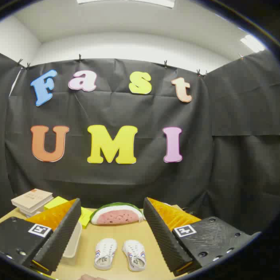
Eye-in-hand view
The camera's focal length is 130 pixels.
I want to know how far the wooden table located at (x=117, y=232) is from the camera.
45.9 centimeters

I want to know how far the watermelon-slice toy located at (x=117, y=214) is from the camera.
52.2 centimeters

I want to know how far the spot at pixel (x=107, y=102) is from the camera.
86.4 centimeters

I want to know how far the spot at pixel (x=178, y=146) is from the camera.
95.2 centimeters

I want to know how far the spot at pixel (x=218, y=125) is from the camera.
98.4 centimeters

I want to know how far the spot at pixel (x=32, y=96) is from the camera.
72.3 centimeters

